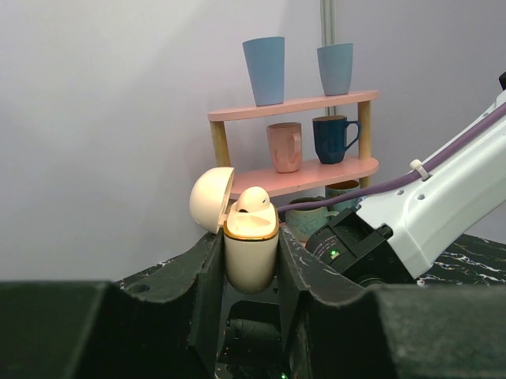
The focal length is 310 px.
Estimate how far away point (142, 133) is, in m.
0.71
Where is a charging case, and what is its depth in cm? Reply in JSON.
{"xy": [251, 232], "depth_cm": 11.7}
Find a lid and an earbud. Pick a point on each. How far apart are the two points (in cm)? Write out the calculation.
Lid: pixel (209, 195), depth ≈ 12.3 cm
Earbud: pixel (254, 200), depth ≈ 12.8 cm
Gap in the image plane ≈ 1.8 cm
Depth gap = 12.8 - 12.3 = 0.5 cm
Total distance = √(gap in the image plane² + depth gap²) = √(1.8² + 0.5²) = 1.9 cm
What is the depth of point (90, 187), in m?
0.66
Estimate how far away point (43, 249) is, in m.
0.63
